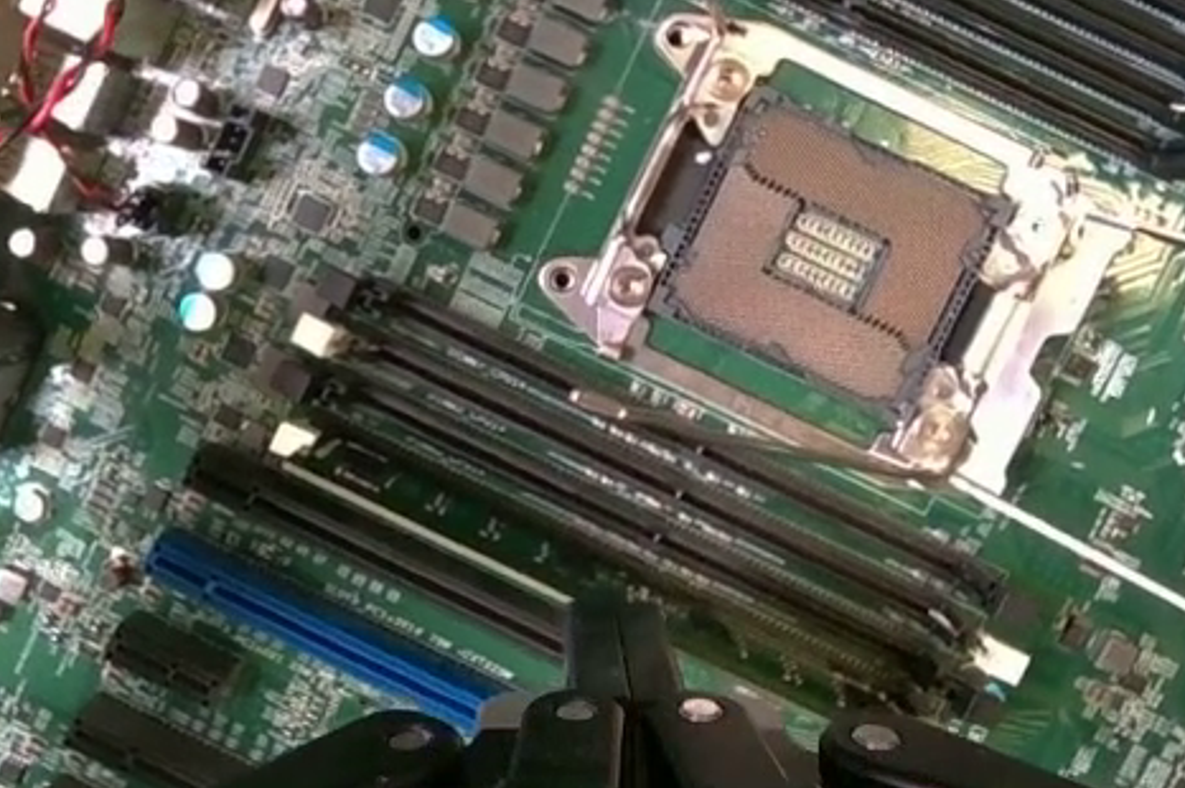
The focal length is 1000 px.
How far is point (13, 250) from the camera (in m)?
0.202
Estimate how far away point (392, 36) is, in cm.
21.1
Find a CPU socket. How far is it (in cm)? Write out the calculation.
Pixel: (822, 252)
Edge pixels: (643, 170), (1035, 363)
Size in the image = √((1035 - 643)² + (363 - 170)²) = 437 px
True size ≈ 8.7 cm
Depth = focal length × true size / size in the image = 1000 × 8.7 / 437 = 19.9 cm
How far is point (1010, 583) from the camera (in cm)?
19.8
